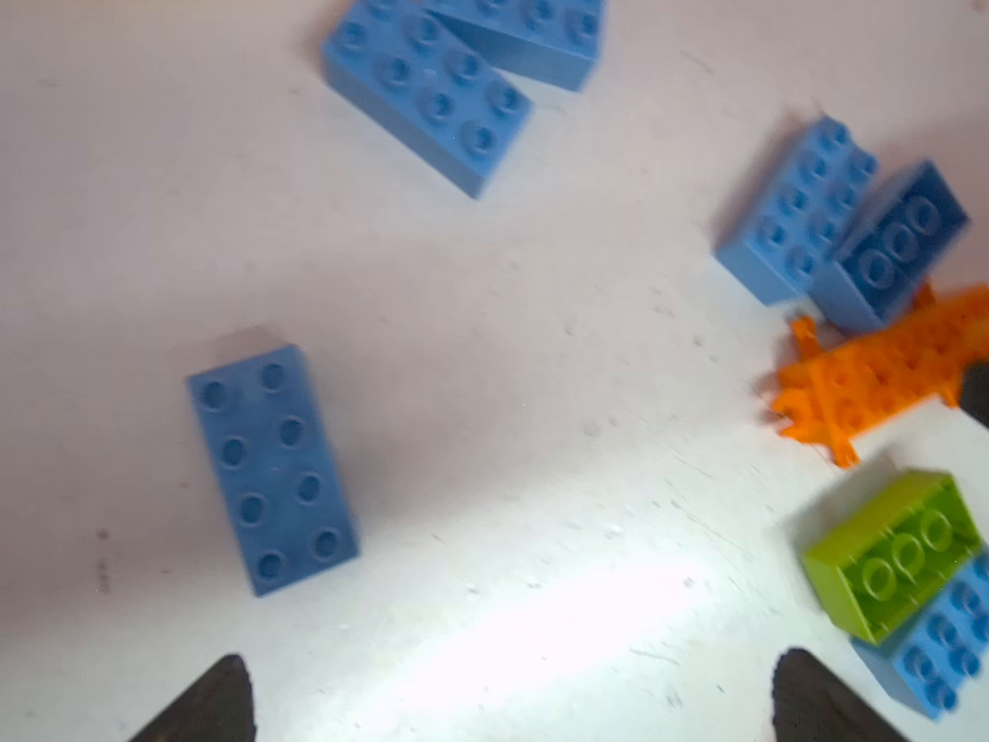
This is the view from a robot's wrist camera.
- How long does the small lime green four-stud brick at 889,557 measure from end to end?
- Approx. 6.9 cm
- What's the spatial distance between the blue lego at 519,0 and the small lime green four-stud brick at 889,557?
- Approx. 23.4 cm
